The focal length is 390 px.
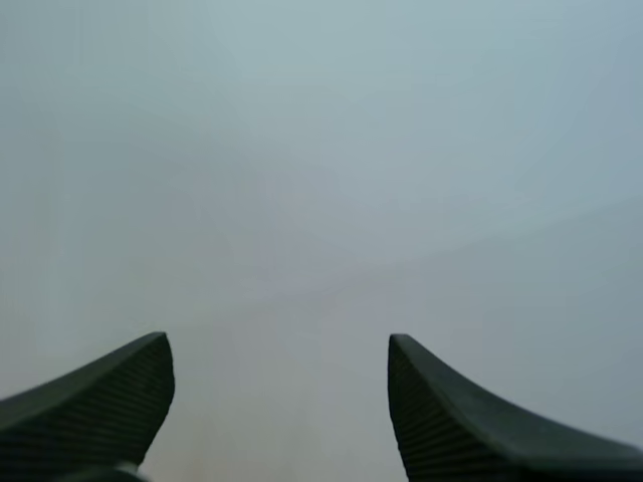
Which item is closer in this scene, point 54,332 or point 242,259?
point 242,259

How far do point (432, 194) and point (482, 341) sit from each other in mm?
120

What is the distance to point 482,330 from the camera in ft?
0.91

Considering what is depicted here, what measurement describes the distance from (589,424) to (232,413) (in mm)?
294

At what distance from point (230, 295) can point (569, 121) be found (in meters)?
0.24

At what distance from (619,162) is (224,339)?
0.29 metres

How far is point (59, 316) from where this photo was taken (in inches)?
12.95

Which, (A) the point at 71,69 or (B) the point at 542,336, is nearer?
(A) the point at 71,69

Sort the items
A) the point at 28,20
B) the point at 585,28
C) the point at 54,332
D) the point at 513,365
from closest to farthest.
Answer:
the point at 585,28 < the point at 28,20 < the point at 513,365 < the point at 54,332

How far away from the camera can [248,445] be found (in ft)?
1.20

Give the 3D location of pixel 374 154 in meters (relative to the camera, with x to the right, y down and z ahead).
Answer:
(0.030, -0.055, 0.234)

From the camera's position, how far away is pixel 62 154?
0.866 ft

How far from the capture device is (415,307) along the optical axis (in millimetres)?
274

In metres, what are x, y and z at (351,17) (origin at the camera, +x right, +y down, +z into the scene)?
(0.015, -0.122, 0.207)

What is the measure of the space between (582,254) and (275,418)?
0.27m

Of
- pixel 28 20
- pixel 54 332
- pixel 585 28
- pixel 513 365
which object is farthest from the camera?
pixel 54 332

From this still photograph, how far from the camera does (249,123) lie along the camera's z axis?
0.779 feet

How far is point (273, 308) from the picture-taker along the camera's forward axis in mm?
293

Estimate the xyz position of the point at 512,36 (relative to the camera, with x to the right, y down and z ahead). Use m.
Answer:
(0.098, -0.108, 0.199)

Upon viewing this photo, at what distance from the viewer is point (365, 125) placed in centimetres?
22.8

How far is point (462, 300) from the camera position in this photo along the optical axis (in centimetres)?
26.7

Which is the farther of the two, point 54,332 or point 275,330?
point 54,332

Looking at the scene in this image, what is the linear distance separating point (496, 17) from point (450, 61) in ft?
0.10
